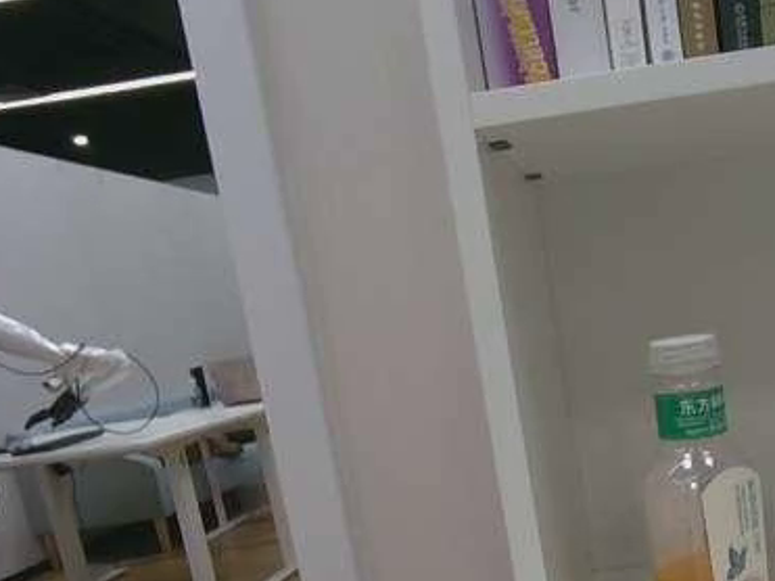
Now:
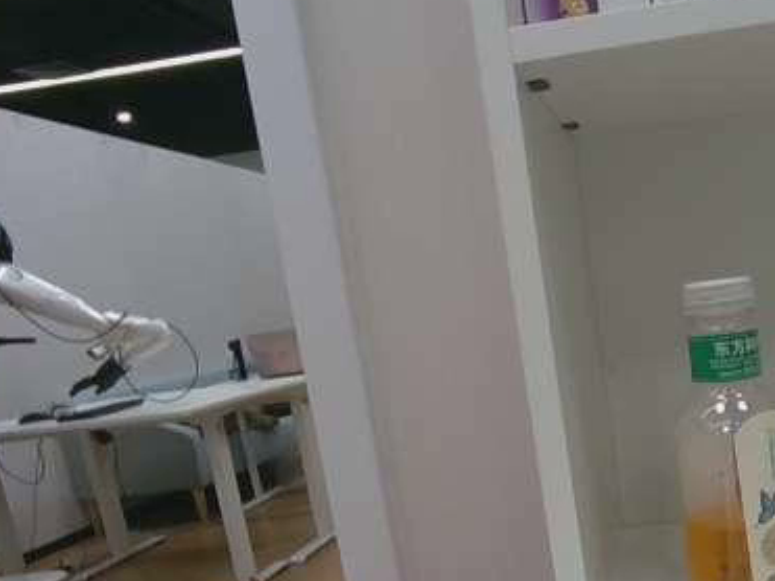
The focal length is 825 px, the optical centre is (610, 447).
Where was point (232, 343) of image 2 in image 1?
[194, 370]
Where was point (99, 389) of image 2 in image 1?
[55, 421]
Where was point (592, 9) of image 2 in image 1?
[552, 72]
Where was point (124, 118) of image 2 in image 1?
[79, 141]
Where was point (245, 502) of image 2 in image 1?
[209, 532]
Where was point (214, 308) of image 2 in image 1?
[174, 334]
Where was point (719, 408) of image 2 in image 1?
[686, 464]
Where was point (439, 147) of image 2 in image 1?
[402, 196]
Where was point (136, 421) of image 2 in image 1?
[96, 453]
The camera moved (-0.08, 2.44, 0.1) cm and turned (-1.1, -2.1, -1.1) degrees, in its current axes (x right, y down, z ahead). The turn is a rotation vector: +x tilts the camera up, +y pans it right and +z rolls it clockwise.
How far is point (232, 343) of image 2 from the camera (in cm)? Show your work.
Match in image 1: (194, 370)
Lens distortion: small
With the camera's turn undone = (194, 370) rotated by (1.1, 2.1, 1.1) degrees = (232, 348)
Disparity in y = 348 - 343 = 5 px, too small to triangulate
Estimated depth ≈ 434.2 cm
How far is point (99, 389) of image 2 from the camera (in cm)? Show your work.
Match in image 1: (55, 421)
Lens distortion: small
With the camera's turn undone = (55, 421) rotated by (1.1, 2.1, 1.1) degrees = (98, 396)
Disparity in y = 396 - 389 = 7 px, too small to triangulate
Estimated depth ≈ 292.7 cm
